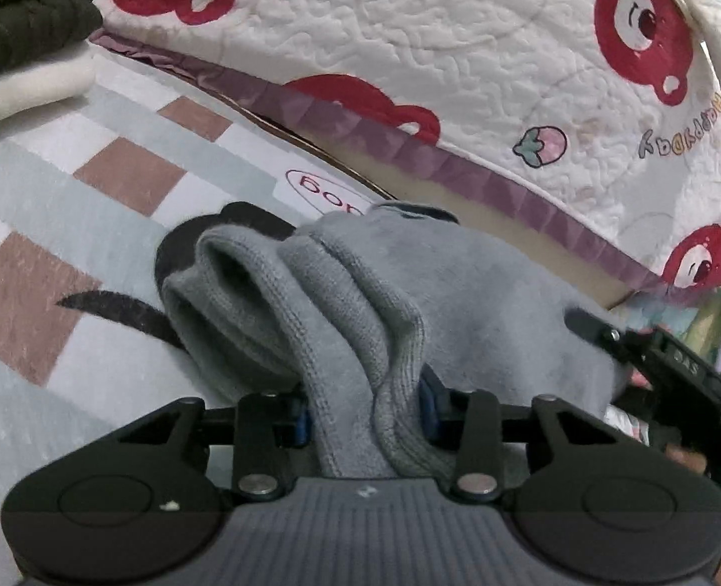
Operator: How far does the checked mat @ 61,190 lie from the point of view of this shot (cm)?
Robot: 17.5 centimeters
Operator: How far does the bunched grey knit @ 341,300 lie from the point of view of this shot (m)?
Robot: 0.125 meters
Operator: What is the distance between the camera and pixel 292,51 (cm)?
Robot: 35.7 centimeters
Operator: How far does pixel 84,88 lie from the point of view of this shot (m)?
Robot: 0.211 meters
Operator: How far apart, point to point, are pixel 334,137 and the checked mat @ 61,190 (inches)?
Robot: 12.8 inches
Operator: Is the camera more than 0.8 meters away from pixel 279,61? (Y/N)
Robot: N
